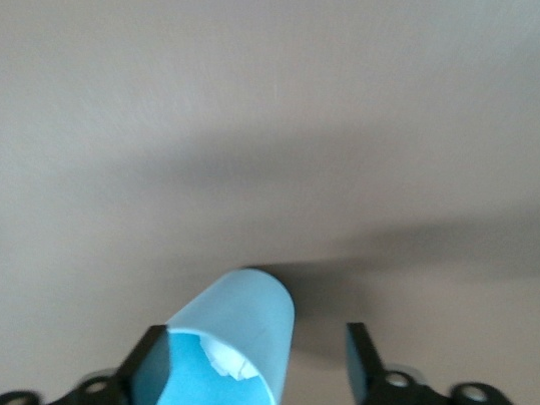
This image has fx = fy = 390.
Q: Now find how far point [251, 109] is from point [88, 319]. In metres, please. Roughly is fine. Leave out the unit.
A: 0.22
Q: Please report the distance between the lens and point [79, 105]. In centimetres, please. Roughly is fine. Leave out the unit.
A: 26
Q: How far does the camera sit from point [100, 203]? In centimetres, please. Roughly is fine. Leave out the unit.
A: 28
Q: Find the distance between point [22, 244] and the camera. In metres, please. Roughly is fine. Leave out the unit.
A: 0.31
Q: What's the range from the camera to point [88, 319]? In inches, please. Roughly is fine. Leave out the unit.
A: 12
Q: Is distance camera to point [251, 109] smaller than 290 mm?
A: Yes.
